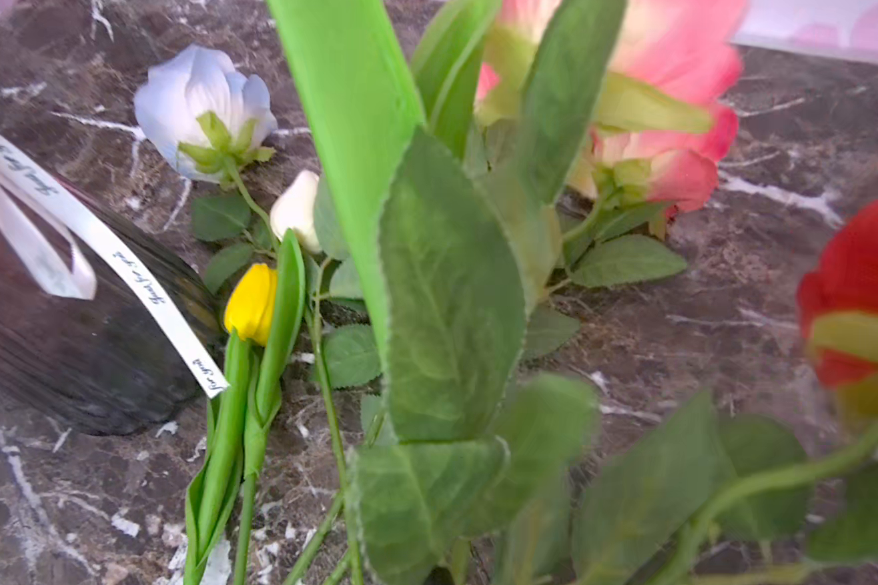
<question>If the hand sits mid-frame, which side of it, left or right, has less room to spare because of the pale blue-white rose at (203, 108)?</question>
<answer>Left.</answer>
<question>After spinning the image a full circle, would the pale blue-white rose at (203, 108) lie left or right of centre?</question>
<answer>Left.</answer>
